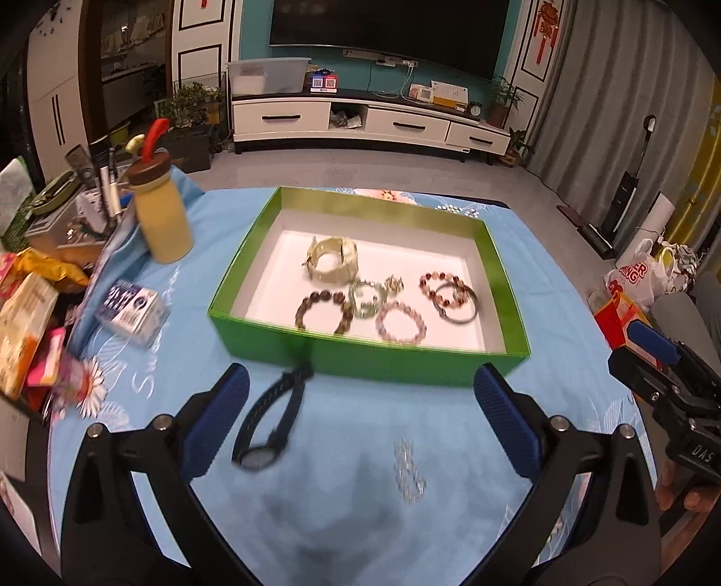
Subtracting the depth of the surface at (192, 450) from that of the surface at (554, 237) gives 1.36 metres.
From the viewpoint of this photo, the surface at (244, 356) is 0.24 metres away.
The real-world distance between the surface at (555, 190) and the surface at (192, 450) is approximately 2.80 metres.
The camera is separated from the surface at (363, 142) by 1.73 metres.
Of the two, the surface at (496, 131) and the surface at (279, 431), the one nearest the camera is the surface at (279, 431).
The photo places the surface at (555, 190) at a depth of 1.96 metres.
